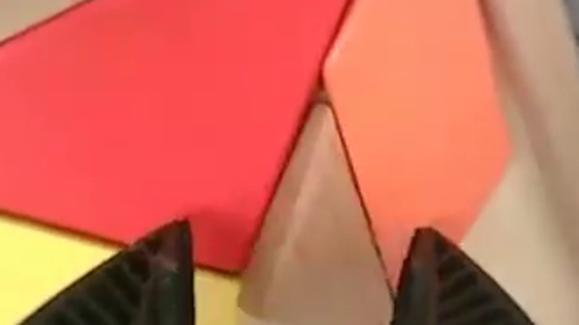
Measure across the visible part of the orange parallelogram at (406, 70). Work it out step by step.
True size: about 2.8 cm
Edge pixels: (326, 90), (490, 50)
Apparent size = sqrt((490 - 326)^2 + (90 - 50)^2) = 169 px
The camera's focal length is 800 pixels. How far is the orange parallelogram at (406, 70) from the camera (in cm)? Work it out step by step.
Distance = focal length * true size / apparent size = 800 * 2.8 / 169 = 13.3 cm
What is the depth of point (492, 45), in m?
0.133
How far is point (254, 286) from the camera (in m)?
0.133
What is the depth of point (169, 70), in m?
0.125
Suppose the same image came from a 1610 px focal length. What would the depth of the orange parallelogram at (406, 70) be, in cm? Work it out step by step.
Distance = focal length * true size / apparent size = 1610 * 2.8 / 169 = 26.7 cm
